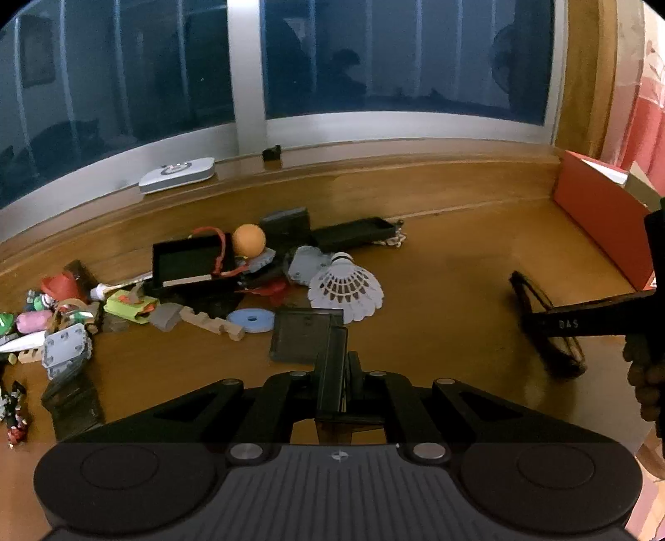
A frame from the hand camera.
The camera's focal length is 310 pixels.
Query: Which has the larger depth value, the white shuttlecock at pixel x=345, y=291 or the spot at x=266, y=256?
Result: spot at x=266, y=256
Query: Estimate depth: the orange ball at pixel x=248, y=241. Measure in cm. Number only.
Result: 33.2
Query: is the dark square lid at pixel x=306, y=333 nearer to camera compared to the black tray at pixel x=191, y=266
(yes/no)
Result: yes
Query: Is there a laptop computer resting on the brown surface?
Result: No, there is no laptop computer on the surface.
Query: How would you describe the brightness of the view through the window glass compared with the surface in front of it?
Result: Darker than the surface
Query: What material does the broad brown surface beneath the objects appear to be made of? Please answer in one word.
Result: Wood
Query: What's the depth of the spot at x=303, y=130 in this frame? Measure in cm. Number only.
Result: 41.4
